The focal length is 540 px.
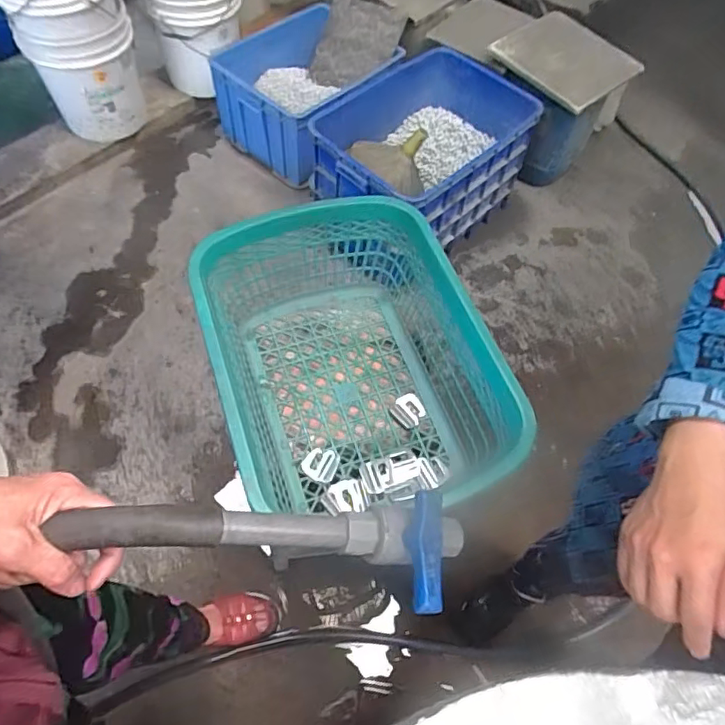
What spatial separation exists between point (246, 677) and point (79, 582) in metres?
1.001

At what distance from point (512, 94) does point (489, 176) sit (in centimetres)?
28.8

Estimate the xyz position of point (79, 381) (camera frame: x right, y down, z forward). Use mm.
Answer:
(-772, 52, 1470)

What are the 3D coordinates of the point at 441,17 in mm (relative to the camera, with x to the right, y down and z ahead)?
(274, -1193, 1863)

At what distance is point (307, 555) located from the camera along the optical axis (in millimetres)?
1203

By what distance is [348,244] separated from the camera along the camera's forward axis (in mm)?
845

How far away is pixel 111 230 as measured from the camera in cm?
178.2

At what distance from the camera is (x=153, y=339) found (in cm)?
158.0

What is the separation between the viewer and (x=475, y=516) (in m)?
1.442

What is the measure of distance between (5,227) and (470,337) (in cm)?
162.6

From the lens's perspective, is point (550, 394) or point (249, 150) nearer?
point (550, 394)

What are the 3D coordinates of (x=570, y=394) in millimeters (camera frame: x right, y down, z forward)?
(622, 97, 1610)

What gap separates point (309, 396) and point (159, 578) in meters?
0.740

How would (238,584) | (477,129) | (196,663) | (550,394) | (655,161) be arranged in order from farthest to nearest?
(655,161), (477,129), (550,394), (238,584), (196,663)

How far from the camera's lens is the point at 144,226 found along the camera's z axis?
1.781m

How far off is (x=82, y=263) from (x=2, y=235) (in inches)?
9.99

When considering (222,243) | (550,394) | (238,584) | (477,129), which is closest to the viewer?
(222,243)

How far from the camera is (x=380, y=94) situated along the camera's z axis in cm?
163.5

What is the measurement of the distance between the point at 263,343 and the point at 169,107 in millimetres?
1493

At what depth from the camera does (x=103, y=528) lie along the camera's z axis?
321mm

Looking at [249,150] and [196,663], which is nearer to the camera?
[196,663]

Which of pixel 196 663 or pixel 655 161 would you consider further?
pixel 655 161

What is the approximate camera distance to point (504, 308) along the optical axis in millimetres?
1692
